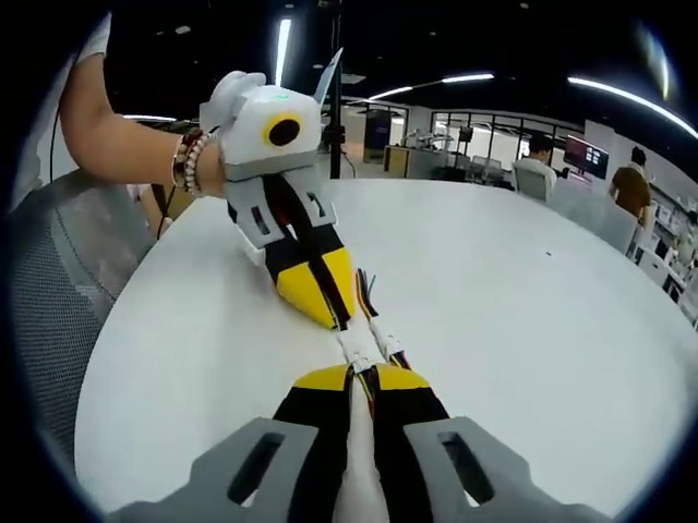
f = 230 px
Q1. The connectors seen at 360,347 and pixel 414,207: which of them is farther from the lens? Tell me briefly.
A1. Pixel 414,207, I'd say.

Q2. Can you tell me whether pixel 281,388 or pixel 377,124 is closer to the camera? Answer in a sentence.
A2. Pixel 281,388 is closer to the camera.

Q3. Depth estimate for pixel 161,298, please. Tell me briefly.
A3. About 0.16 metres from the camera.

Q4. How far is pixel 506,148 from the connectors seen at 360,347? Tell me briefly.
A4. Just about 6.09 metres.

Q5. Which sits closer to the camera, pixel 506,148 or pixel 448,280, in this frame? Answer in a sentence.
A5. Pixel 448,280 is closer.

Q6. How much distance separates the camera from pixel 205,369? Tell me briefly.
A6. Maybe 0.11 metres.

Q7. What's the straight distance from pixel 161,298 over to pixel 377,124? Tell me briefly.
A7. Best guess: 6.07 metres.

